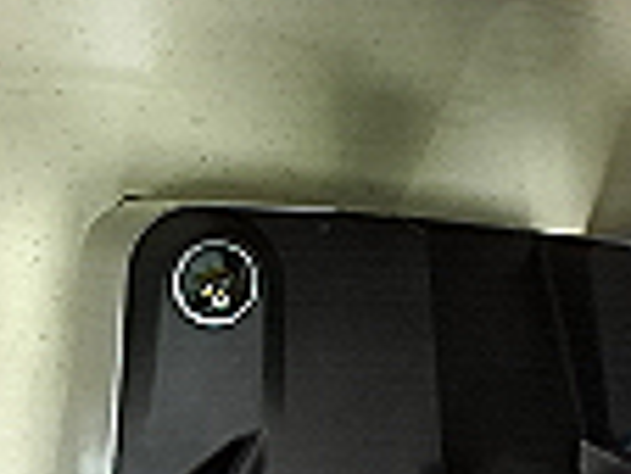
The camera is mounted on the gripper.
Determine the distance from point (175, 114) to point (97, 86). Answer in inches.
3.5 inches
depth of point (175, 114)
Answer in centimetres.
63.2 centimetres
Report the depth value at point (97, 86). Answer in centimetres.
60.2 centimetres
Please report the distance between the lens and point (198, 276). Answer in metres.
0.318 metres
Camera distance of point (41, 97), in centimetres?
58.0 centimetres
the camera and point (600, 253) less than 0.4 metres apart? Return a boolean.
False
